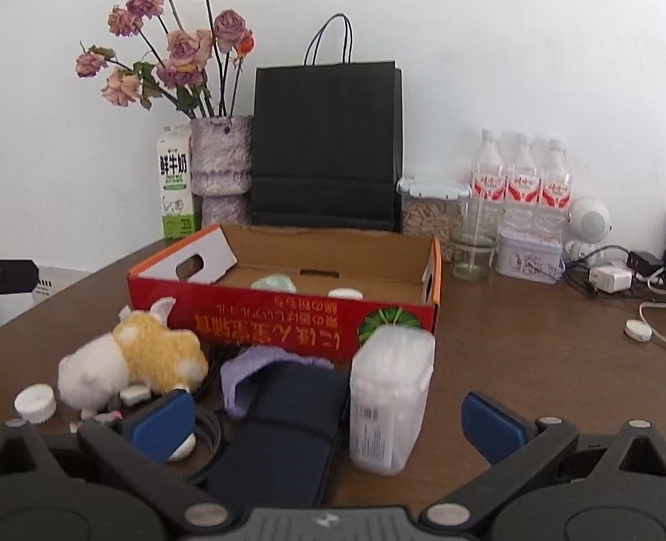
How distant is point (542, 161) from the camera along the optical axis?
2.113ft

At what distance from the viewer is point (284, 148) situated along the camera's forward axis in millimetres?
682

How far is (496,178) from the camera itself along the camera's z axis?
2.136 ft

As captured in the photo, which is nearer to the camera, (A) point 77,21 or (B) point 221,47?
(B) point 221,47

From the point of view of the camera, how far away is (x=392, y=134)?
0.613 metres

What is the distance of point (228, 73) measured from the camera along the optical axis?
0.750 meters

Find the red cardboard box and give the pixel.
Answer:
(284, 323)

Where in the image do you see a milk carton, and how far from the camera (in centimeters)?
[175, 185], 77.4 centimeters

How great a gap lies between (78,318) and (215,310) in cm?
23.0

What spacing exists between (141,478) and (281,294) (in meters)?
0.311

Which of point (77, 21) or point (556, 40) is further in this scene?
point (77, 21)

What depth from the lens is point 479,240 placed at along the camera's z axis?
23.56 inches

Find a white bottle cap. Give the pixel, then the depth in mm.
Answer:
(35,402), 278 mm

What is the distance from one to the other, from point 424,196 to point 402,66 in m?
0.260

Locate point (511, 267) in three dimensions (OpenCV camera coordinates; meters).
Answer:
(0.283, -0.008, 0.613)

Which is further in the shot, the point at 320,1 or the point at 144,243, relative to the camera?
the point at 144,243

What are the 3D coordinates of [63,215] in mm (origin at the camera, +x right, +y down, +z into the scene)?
(-792, -176, 1024)

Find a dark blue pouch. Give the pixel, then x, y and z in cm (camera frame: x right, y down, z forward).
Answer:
[290,428], at (-2.7, 10.1, 24.9)

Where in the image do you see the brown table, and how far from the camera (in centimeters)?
(550, 356), 39.1 centimeters

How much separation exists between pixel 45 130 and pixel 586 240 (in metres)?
1.381

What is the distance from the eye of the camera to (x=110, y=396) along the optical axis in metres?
0.294

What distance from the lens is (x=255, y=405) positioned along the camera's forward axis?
272mm

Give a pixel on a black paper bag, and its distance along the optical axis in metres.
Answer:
(326, 146), 0.660 metres
